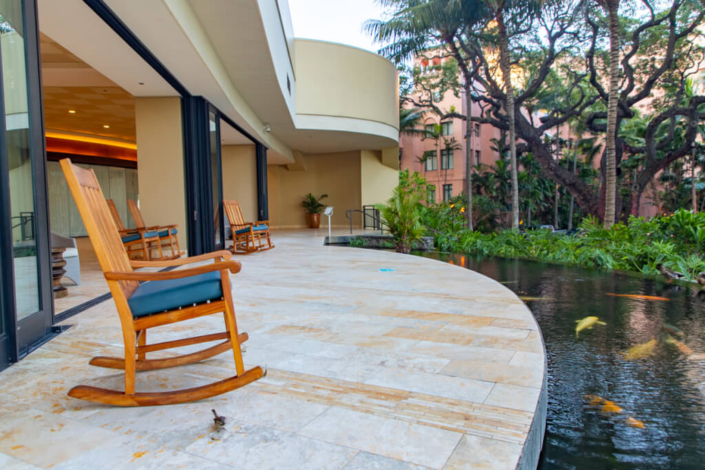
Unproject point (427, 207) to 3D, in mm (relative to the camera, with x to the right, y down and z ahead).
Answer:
(2036, -734, 11500)

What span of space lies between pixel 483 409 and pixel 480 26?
12.9m

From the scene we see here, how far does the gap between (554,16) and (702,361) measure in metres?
12.5

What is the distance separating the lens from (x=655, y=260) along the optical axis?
6352 millimetres

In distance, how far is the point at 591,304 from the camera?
12.9 feet

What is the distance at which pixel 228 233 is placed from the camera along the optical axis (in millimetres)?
8453

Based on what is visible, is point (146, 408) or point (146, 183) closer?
point (146, 408)

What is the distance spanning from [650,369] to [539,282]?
2.91m

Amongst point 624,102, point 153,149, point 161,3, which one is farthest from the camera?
point 624,102

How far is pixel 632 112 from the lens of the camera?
12266 mm

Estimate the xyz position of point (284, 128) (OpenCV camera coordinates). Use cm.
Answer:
(-177, -278, 1112)

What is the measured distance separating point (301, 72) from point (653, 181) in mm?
21789

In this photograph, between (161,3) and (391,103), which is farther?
(391,103)

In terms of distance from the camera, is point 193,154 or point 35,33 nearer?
point 35,33

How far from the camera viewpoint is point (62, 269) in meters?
3.75

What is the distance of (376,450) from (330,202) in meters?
15.2

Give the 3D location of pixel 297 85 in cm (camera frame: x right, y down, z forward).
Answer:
(-144, -389, 1107)

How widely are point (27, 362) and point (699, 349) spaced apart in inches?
150

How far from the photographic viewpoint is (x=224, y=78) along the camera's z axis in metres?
6.29

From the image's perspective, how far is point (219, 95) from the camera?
252 inches

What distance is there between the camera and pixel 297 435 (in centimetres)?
138

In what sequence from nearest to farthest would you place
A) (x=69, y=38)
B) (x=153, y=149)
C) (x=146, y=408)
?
(x=146, y=408) < (x=69, y=38) < (x=153, y=149)

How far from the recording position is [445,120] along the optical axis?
74.4 feet
